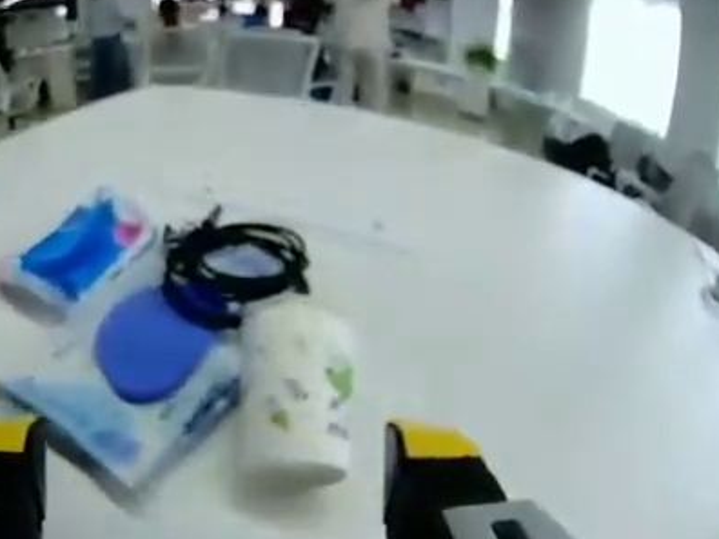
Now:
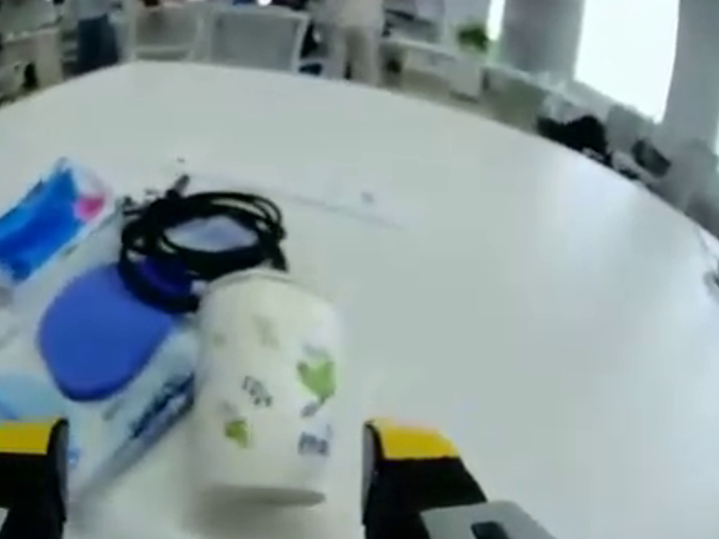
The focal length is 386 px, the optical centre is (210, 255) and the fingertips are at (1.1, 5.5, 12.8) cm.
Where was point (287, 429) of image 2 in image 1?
[318, 419]
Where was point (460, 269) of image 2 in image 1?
[461, 291]
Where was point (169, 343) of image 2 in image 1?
[211, 356]
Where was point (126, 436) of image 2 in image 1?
[179, 433]
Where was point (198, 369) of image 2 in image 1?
[243, 376]
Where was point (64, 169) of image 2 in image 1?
[105, 198]
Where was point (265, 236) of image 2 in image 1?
[291, 264]
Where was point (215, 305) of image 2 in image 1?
[256, 325]
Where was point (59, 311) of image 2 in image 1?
[111, 327]
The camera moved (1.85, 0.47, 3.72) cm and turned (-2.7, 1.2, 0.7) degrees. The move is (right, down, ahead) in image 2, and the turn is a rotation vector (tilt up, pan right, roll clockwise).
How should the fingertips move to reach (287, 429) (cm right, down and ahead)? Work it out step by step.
Same point in image 1: (318, 419)
Lens distortion: too large to triangulate
Estimated depth ≈ 11.4 cm
Right of the camera ≈ 2.5 cm
Down from the camera ≈ 5.6 cm
From the fingertips = (right, down, depth) − fingertips = (2.5, 5.6, 11.4) − (1.1, 5.5, 12.8) = (1.4, 0.1, -1.4) cm
If I closed now, would that point be between the fingertips? yes
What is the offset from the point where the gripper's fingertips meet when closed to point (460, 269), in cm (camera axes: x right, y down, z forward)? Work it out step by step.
Same point in image 1: (461, 291)
Lens distortion: too large to triangulate
Estimated depth ≈ 25.9 cm
Right of the camera ≈ 19.7 cm
Down from the camera ≈ 1.1 cm
From the fingertips = (right, down, depth) − fingertips = (19.7, 1.1, 25.9) − (1.1, 5.5, 12.8) = (18.6, -4.4, 13.1) cm
If I closed now, would that point be between the fingertips? no
